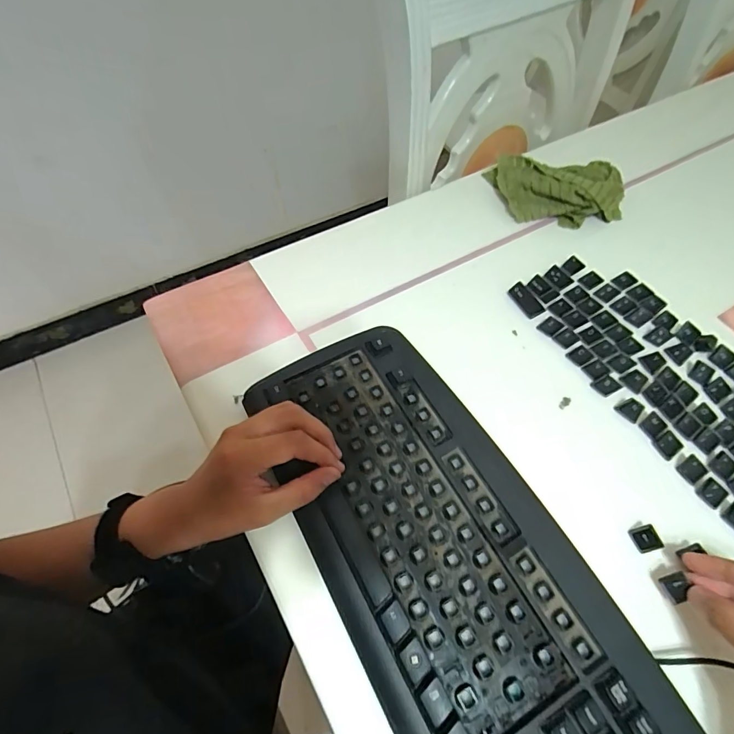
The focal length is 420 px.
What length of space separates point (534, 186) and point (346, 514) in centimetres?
42.3

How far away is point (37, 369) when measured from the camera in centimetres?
116.3

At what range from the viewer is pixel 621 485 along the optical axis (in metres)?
0.352

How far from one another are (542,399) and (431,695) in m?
0.246

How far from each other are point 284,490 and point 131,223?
88.9cm

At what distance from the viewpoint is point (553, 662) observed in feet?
0.886

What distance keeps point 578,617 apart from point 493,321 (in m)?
0.261

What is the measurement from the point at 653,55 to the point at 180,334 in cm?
133.9

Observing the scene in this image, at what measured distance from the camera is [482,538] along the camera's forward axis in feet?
1.003

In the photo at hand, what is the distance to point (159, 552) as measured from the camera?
306 mm

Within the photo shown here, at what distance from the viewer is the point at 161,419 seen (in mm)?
1149

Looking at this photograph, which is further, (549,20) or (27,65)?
(27,65)

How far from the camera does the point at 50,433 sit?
3.564 ft

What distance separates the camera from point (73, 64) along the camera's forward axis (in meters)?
0.562

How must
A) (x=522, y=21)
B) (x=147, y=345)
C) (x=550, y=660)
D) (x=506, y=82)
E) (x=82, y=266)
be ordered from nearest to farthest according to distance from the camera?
(x=550, y=660), (x=522, y=21), (x=506, y=82), (x=82, y=266), (x=147, y=345)

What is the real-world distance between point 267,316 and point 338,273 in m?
0.121

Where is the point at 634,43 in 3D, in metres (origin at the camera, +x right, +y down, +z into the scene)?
(0.673, -0.813, 1.084)

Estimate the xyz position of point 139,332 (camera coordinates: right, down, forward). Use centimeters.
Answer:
(-65.1, -9.7, 120.8)

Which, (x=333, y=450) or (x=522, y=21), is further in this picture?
(x=522, y=21)

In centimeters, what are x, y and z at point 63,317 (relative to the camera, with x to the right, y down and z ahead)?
(-81.6, -13.2, 113.8)

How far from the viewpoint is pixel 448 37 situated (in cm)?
43.6

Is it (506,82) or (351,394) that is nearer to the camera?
(351,394)

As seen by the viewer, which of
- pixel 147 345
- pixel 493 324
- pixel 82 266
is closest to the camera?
pixel 493 324
